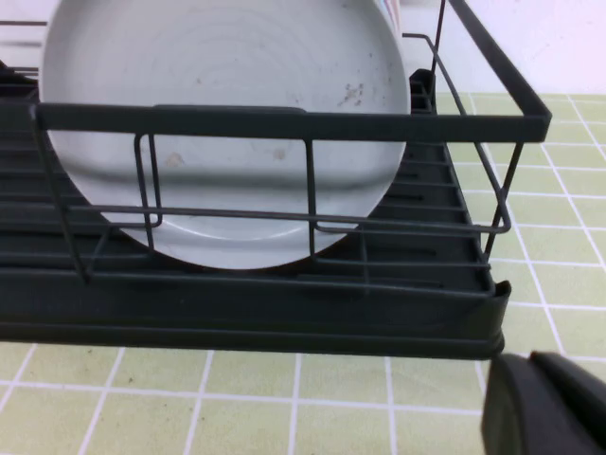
<question>is the rack near (247, 312) closer than 20cm to the camera
Yes or no?</question>
<answer>no</answer>
<question>is the spot at (462, 353) closer than 70cm to the camera
Yes or no?</question>
<answer>yes</answer>
<question>is the spot at (501, 27) closer than 80cm to the camera
Yes or no?</question>
<answer>yes</answer>
<question>is the spot at (156, 179) closer than 20cm to the camera
Yes or no?</question>
<answer>no</answer>
